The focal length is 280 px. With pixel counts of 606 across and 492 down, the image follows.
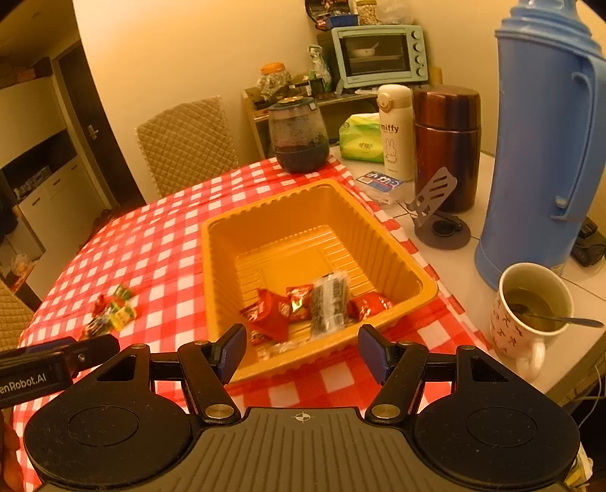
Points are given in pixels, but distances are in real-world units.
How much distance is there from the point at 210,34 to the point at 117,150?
85.78 inches

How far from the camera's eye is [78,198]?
218.8cm

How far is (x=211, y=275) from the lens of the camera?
313mm

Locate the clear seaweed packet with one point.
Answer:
(330,298)

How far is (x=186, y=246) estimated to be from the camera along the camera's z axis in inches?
19.27

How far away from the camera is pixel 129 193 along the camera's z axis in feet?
9.264

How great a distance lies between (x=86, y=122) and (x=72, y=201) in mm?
972

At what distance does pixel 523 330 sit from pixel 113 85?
5.622 feet

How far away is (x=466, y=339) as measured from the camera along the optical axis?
247mm

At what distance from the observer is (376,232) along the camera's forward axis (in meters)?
0.312

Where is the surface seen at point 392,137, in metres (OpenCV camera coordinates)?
(0.161, -0.222, 0.453)

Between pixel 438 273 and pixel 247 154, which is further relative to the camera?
pixel 247 154

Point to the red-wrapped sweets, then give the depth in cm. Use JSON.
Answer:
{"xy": [273, 309], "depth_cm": 29.8}

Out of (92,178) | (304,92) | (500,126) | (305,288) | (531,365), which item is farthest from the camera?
(92,178)

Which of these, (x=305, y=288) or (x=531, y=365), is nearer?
(x=531, y=365)

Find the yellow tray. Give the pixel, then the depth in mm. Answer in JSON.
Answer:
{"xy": [212, 242], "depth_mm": 376}

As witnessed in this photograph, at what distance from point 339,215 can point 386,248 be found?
0.395 ft

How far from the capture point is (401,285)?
0.910ft

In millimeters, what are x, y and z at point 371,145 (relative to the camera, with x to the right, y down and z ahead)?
(153, -255, 572)

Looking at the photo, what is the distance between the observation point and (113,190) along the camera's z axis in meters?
2.747
